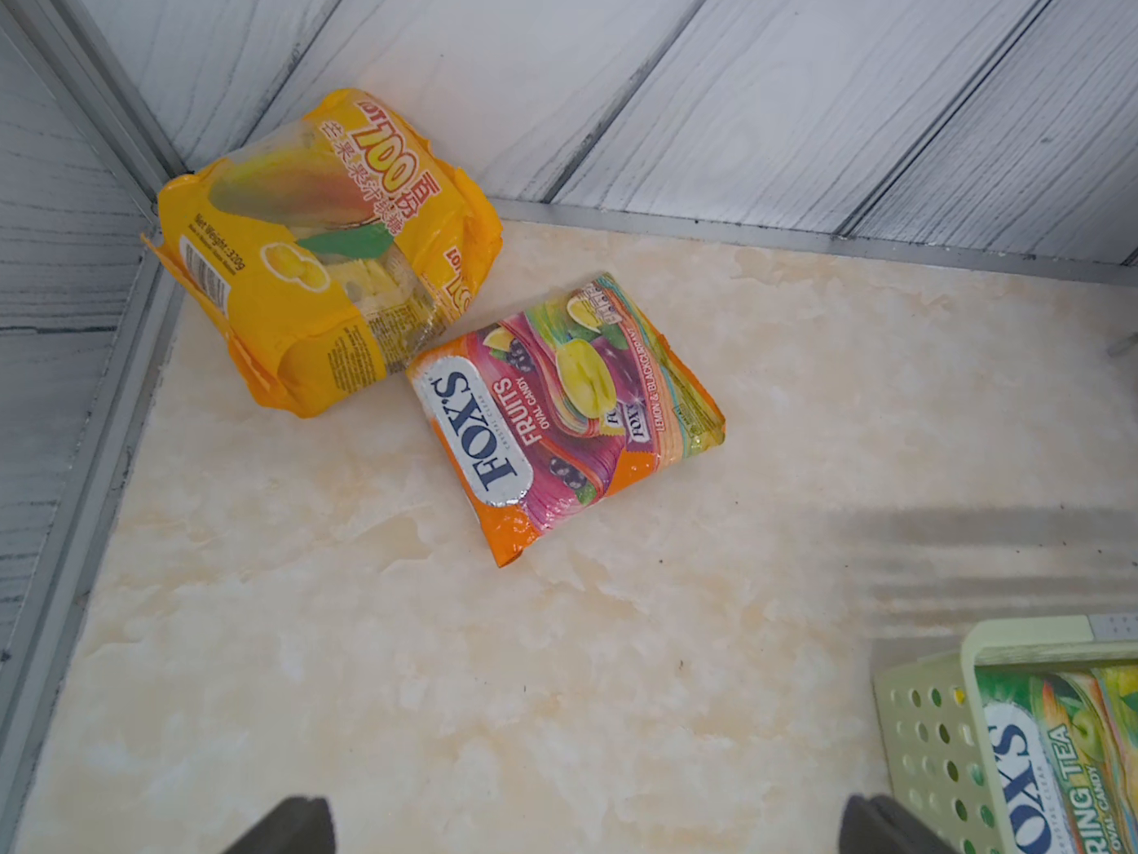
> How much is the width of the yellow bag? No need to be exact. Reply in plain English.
Close to 15 centimetres.
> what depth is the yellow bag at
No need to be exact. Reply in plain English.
It's roughly 31 centimetres from the lens.
